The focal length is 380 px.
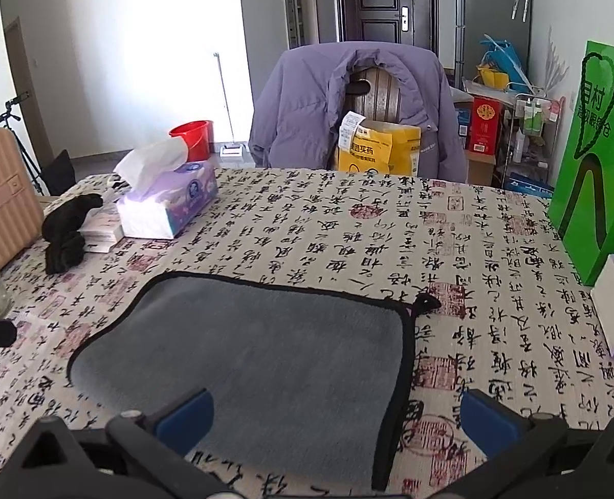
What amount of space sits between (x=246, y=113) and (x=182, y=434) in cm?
297.6

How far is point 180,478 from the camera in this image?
0.188ft

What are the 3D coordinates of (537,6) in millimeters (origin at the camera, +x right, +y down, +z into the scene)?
(1515, -1777, 1885)

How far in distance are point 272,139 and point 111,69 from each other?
2.85 m

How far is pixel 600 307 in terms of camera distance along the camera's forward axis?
305 mm

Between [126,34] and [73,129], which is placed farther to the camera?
[73,129]

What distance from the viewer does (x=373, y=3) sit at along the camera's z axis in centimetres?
385.6

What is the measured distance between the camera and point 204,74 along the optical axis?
8.852 ft

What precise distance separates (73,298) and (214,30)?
267.3 cm

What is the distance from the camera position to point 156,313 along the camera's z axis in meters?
0.37

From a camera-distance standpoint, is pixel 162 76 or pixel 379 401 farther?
pixel 162 76

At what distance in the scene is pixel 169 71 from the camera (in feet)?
9.04

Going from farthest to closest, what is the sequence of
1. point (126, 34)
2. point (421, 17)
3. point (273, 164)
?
point (421, 17)
point (126, 34)
point (273, 164)

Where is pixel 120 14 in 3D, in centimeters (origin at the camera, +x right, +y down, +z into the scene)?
(-162.4, -207.3, 253.4)

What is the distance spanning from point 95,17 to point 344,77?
3.15 metres

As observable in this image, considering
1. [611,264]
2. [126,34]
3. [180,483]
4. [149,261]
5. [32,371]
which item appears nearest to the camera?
[180,483]

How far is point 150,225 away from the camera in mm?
510

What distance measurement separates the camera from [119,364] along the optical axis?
30.0 cm

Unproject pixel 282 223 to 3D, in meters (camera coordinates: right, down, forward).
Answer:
(-0.033, -0.035, 0.515)

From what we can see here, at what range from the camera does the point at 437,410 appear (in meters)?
0.26

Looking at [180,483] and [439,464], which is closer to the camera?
[180,483]

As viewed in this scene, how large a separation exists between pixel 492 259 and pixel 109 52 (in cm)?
361.0

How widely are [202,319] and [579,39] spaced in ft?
6.04
